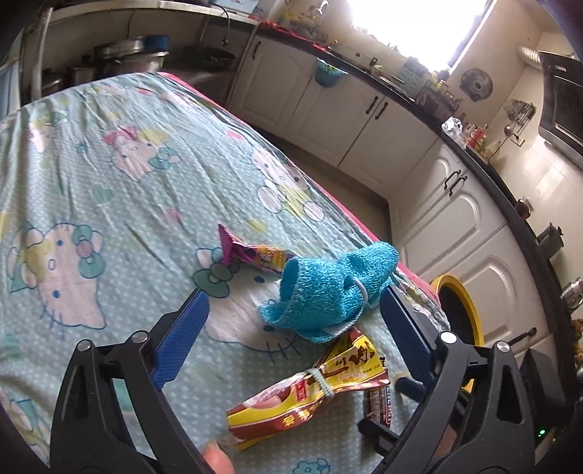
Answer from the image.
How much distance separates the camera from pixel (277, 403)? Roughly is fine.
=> 10 cm
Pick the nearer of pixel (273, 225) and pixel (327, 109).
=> pixel (273, 225)
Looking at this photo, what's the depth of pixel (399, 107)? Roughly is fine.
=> 103 cm
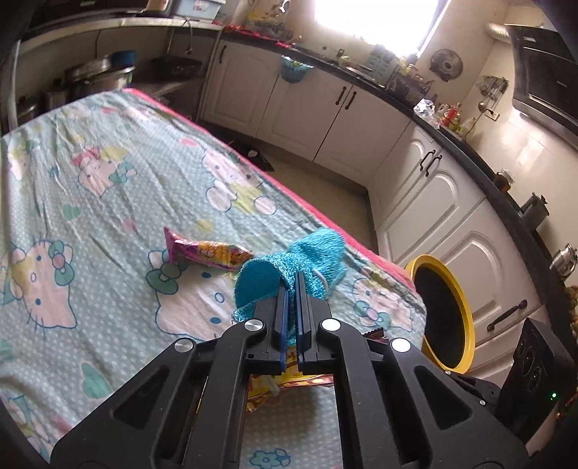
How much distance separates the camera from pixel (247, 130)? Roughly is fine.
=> 134 cm
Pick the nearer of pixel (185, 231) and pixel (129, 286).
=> pixel (129, 286)
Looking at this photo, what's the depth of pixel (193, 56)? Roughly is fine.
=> 97 cm
